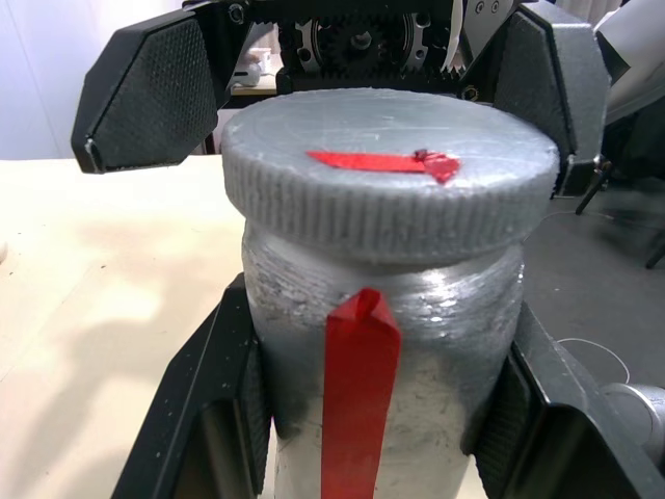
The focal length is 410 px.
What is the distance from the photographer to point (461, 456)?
0.071 metres

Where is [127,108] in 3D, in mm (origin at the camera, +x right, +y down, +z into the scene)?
(-36, -25, 71)

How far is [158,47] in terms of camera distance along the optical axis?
0.077 metres

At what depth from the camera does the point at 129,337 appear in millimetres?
319

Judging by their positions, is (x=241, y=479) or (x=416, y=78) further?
(x=416, y=78)

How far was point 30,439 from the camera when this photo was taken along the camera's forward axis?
24.4 centimetres

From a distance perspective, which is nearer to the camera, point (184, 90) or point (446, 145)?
point (446, 145)

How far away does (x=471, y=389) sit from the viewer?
0.202 feet

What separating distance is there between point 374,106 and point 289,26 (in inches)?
2.59

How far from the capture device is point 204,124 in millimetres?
99

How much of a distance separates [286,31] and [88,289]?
0.342 meters

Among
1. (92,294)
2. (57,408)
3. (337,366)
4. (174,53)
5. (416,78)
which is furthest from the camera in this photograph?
(92,294)

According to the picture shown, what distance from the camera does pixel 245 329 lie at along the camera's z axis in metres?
0.068

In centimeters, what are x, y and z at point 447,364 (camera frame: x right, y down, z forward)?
(1.6, 1.6, 5.8)

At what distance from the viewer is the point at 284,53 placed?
13.1 centimetres

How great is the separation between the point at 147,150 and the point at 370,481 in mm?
72

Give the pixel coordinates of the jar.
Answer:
(384, 344)

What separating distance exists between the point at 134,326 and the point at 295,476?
298 millimetres
